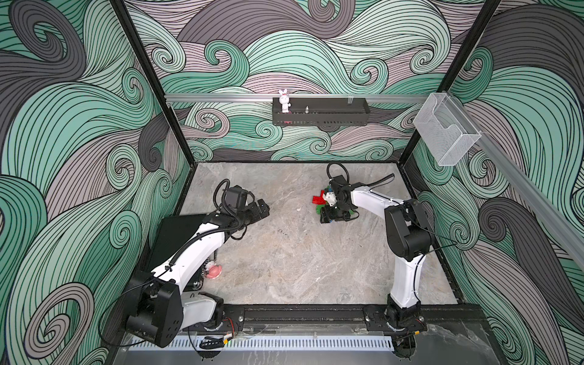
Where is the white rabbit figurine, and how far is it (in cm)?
(284, 99), 90.7 cm
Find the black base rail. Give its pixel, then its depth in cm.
(415, 314), 65.2 cm
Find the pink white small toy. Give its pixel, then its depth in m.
(212, 270), 0.827 m
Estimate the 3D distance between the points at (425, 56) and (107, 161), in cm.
118.4
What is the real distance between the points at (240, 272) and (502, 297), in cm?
87.6
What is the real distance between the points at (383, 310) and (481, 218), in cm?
47.2
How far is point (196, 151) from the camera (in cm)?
122.4
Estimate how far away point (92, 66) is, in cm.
64.1
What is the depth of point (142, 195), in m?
0.868
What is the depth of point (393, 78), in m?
0.923
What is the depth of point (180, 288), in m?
0.435
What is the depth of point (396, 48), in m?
0.841
